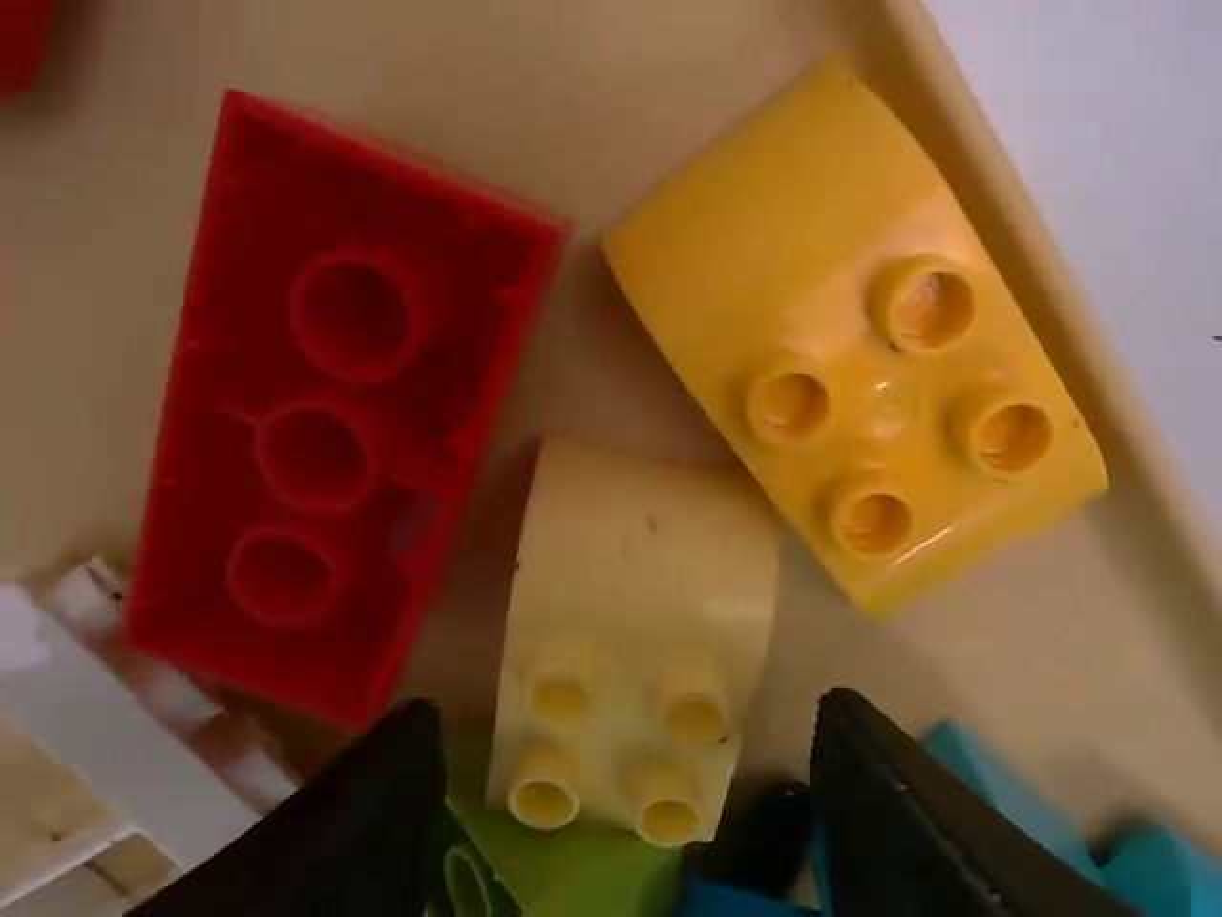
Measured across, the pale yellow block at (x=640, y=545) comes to 3.2 cm.
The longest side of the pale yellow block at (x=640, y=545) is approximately 5.0 cm.
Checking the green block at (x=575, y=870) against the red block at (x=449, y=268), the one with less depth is the red block.
